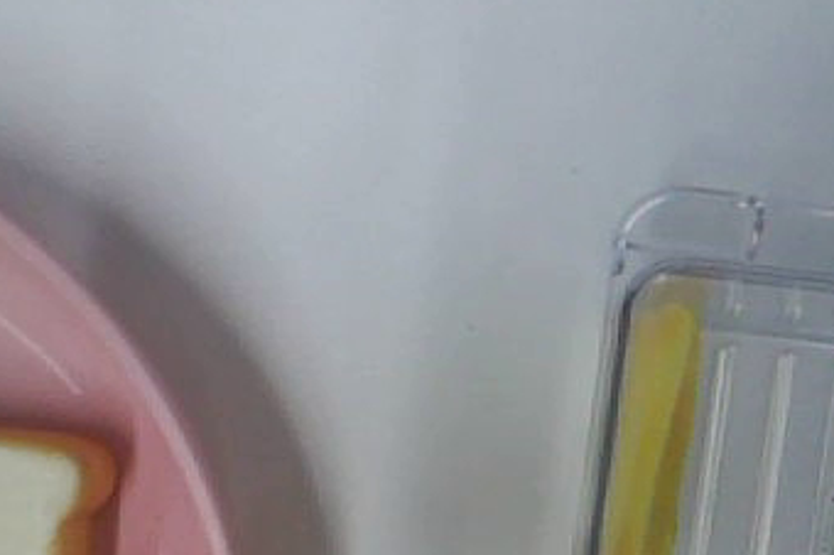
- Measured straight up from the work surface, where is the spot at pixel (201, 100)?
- ~0.0 centimeters.
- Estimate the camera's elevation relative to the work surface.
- ~23.3 centimeters.
